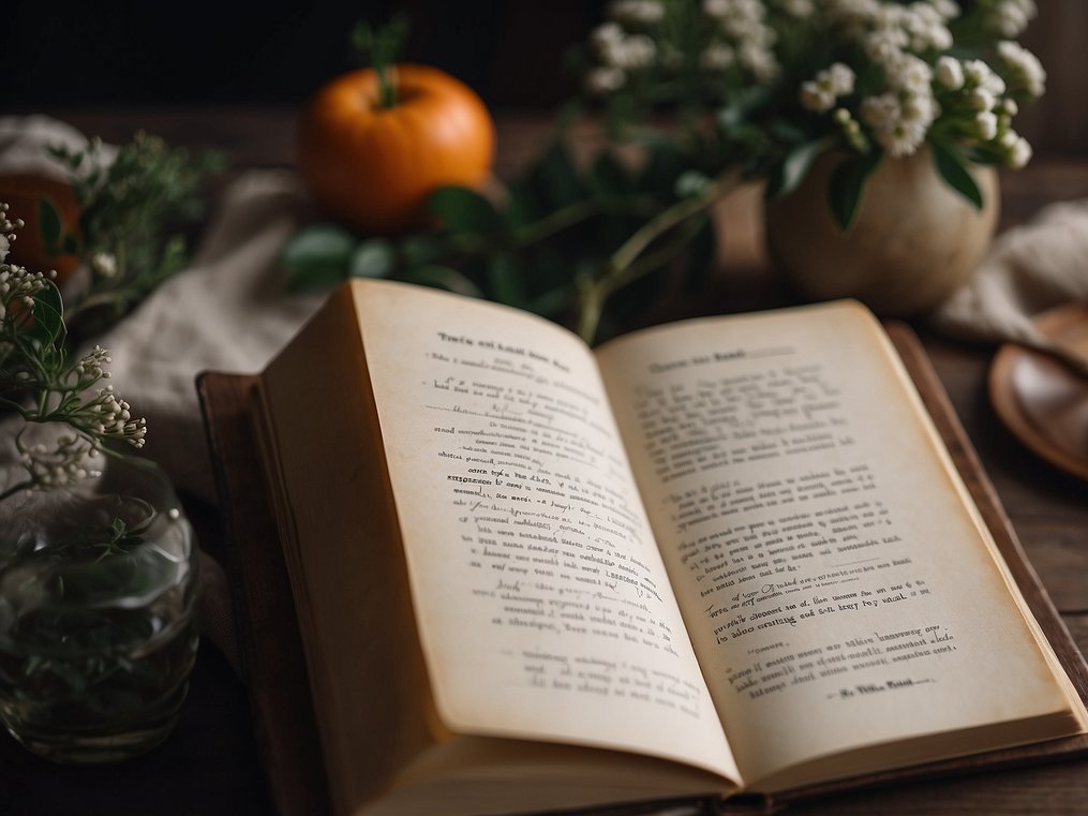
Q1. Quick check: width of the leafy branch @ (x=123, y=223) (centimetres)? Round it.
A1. roughly 7 cm

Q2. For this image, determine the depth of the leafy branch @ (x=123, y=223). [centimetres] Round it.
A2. roughly 73 cm

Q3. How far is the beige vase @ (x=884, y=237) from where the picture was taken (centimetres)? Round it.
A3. roughly 74 cm

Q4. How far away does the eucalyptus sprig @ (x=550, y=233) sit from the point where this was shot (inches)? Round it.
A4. roughly 32 in

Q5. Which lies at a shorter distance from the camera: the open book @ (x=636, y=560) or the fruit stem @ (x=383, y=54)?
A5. the open book

